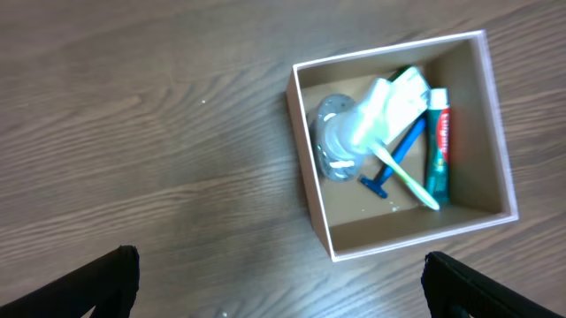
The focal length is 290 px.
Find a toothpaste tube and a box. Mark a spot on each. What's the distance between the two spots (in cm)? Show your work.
Toothpaste tube: at (439, 109), depth ≈ 33.5 cm
Box: at (366, 224), depth ≈ 34.5 cm
Offset across the image ≈ 16.1 cm
Depth offset = 34.5 - 33.5 = 1.0 cm
Straight-line distance = √(offset across the image² + depth offset²) = √(16.1² + 1.0²) = 16.1 cm
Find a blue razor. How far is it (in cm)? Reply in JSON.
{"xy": [374, 185], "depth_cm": 36.4}
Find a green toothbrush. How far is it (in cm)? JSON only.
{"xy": [395, 168], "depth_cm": 34.6}
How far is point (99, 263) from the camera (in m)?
0.076
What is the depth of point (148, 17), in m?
0.356
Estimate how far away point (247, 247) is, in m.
0.363
